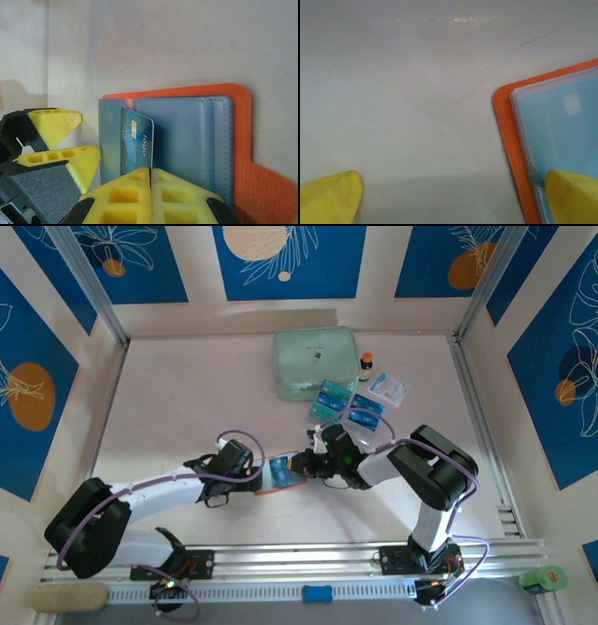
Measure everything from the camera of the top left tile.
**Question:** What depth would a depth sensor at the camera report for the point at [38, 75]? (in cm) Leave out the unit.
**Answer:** 56.6

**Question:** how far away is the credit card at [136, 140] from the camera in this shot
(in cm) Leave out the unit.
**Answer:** 11.9

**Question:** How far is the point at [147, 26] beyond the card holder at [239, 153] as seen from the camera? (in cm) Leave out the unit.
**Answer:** 5.2

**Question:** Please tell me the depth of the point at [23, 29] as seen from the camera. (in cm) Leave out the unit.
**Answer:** 51.6

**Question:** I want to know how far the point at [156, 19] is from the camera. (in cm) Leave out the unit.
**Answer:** 11.5

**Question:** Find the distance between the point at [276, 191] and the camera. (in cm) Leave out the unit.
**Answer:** 6.1

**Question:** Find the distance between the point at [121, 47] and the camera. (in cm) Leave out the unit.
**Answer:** 15.4

